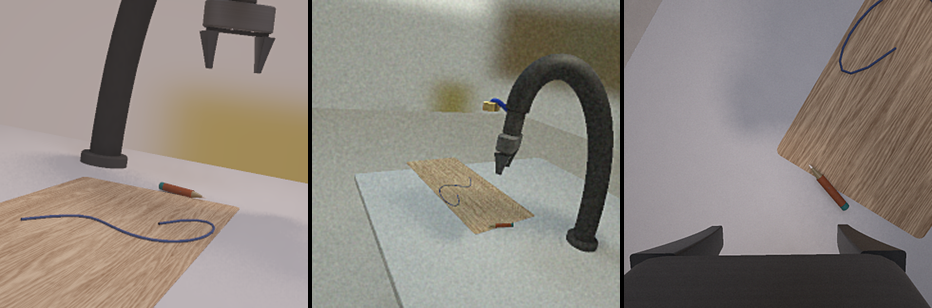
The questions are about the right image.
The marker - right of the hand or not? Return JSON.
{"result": true}
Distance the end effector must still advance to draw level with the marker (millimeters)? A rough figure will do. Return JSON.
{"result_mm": 190}
